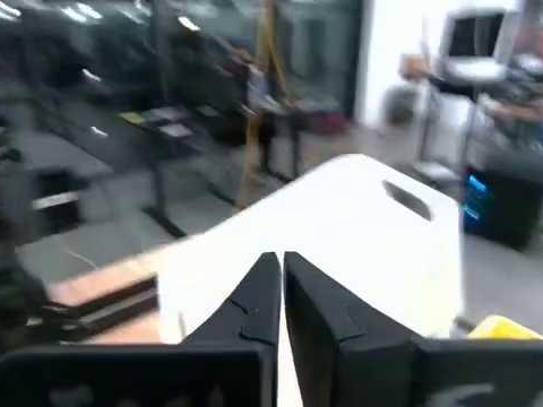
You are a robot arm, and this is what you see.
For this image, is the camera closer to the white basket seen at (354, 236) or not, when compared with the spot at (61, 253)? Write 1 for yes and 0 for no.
1
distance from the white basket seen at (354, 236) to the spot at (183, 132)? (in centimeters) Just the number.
214
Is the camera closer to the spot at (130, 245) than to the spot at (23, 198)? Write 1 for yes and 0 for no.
0
